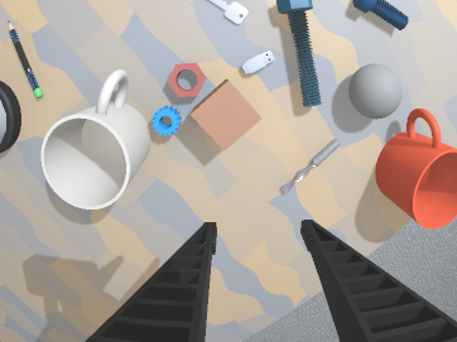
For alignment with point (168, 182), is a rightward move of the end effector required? No
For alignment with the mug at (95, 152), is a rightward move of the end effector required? No
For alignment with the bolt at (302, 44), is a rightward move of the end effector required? Yes
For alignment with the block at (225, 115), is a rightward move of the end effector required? No
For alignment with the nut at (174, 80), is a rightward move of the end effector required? No
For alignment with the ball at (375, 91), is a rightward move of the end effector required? Yes
